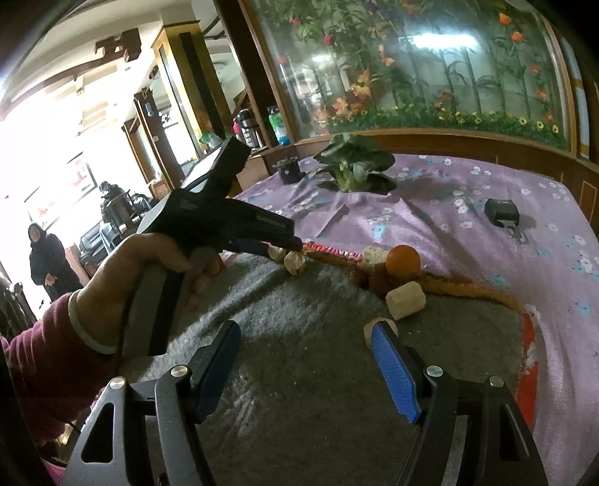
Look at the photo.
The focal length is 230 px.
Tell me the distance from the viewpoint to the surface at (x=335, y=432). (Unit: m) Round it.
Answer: 0.13 metres.
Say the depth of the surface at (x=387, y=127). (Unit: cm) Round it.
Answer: 107 centimetres.
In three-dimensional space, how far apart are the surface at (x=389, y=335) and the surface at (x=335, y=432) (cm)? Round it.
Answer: 9 centimetres.
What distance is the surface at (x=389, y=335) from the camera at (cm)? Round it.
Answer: 10 centimetres.
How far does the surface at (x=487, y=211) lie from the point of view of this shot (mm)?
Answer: 253 millimetres.
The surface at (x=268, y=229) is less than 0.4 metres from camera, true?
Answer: Yes.
